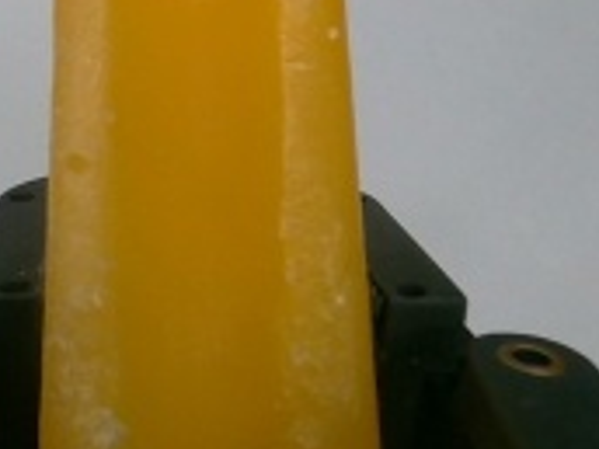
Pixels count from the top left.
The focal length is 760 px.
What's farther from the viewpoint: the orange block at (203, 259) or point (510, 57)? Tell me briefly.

It would be point (510, 57).

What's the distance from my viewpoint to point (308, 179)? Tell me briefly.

Estimated at 8.1 cm.

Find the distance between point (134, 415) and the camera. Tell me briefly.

Looks like 7.0 cm.

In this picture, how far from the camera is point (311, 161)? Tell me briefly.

The depth is 8.2 cm.

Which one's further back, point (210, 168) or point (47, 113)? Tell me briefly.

I'd go with point (47, 113).

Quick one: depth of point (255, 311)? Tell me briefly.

It's 7.5 cm away.

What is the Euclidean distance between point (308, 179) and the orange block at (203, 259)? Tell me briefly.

approx 1.4 cm

